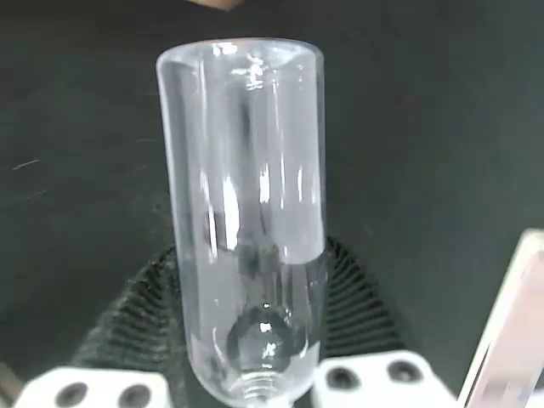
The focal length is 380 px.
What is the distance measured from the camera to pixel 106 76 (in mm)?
164

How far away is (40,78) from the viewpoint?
15.8cm

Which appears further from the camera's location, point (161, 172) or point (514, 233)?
point (514, 233)

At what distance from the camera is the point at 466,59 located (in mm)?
213

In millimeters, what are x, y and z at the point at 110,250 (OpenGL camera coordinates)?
(-75, -25, -185)

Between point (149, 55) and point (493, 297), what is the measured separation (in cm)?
26.8

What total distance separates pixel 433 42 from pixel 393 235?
0.358 ft

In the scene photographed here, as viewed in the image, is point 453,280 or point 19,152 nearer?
point 19,152

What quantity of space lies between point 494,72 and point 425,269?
0.123m

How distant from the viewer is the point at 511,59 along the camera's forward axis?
0.222 metres

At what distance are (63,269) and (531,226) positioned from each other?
0.284 meters

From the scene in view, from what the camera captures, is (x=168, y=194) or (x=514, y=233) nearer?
(x=168, y=194)

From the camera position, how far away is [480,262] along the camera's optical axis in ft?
0.839

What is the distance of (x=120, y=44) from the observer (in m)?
0.162

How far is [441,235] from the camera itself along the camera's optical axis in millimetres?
241

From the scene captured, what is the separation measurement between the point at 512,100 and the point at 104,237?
0.239 meters

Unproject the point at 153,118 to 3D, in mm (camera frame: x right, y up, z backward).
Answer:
(-52, 37, -175)

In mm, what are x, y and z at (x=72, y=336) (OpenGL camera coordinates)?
(-96, -68, -191)

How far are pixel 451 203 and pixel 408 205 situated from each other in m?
0.030

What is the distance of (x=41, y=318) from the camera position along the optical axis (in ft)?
0.606

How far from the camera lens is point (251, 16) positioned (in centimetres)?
17.5
